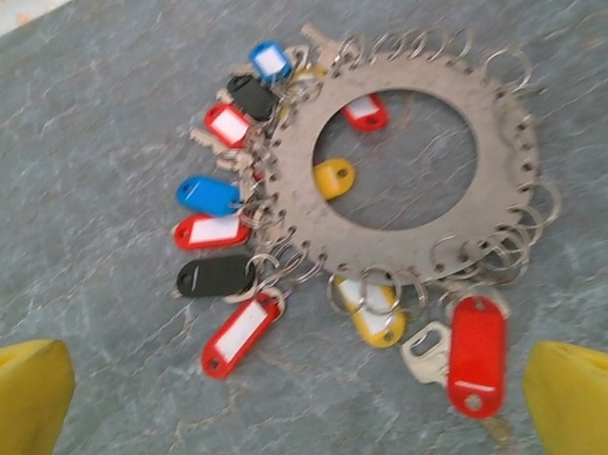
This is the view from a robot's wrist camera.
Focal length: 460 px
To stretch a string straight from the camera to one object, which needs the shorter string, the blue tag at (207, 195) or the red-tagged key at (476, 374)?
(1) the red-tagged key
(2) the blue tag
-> 1
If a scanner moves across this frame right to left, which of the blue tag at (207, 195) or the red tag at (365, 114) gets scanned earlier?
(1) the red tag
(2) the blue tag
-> 1
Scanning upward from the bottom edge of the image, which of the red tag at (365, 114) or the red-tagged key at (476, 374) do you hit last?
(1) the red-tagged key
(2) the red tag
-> 2
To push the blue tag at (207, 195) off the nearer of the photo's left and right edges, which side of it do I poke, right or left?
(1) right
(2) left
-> 1
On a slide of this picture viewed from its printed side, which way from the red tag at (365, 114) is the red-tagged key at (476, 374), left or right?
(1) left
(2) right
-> 2
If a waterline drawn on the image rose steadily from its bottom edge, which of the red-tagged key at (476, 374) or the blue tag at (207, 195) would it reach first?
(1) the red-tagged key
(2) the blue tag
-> 1
